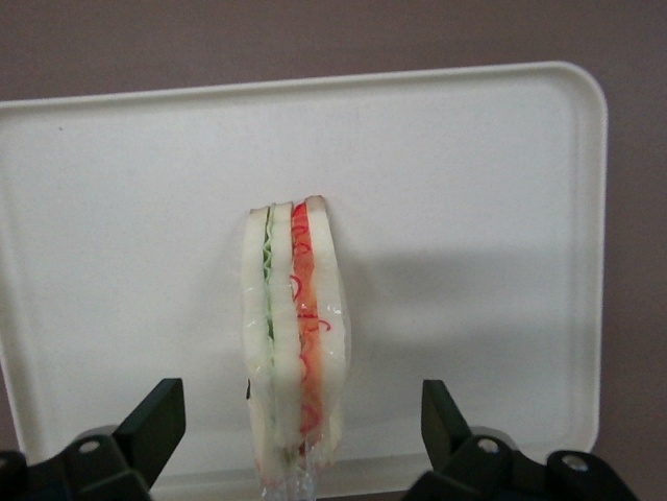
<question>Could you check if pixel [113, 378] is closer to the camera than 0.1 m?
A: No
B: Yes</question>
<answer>A: No</answer>
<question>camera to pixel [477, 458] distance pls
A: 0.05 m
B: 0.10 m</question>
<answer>B: 0.10 m</answer>
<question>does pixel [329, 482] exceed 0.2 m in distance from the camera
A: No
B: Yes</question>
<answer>B: Yes</answer>
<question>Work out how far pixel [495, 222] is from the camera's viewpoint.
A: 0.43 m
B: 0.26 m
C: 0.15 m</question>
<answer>B: 0.26 m</answer>
